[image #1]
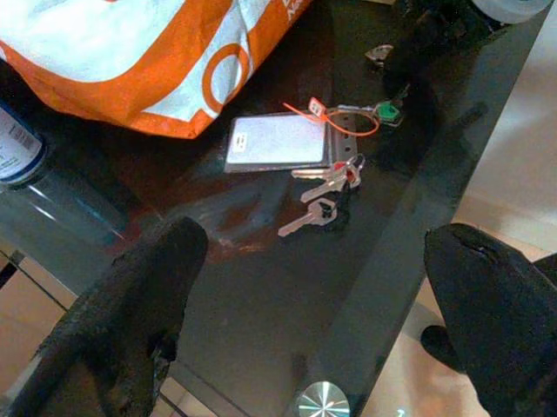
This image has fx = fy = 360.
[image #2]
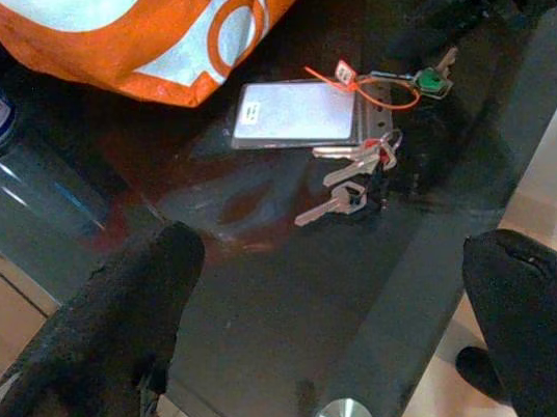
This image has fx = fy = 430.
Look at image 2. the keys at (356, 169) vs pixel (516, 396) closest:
pixel (516, 396)
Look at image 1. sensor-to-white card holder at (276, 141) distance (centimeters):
29.6
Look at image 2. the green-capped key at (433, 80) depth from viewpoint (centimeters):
27.8
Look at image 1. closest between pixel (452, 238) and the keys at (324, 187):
pixel (452, 238)
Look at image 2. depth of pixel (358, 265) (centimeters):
23.7
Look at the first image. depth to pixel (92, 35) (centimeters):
22.2
